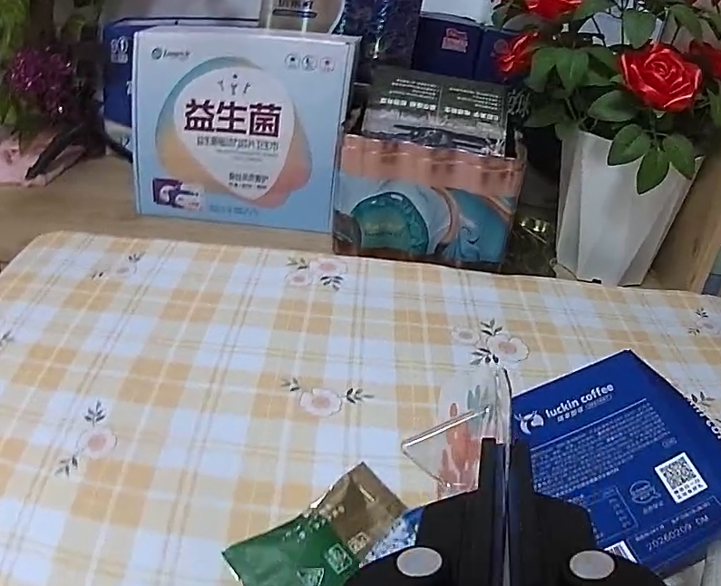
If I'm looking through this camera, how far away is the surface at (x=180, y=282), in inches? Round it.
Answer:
21 in.
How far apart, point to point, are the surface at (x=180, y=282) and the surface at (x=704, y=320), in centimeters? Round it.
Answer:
57 cm.
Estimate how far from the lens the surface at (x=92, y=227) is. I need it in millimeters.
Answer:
673 mm.
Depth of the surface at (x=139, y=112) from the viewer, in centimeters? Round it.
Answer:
64 cm.
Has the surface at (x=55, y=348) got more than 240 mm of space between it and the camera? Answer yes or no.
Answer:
Yes.
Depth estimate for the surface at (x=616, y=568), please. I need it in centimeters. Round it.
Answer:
7 cm.
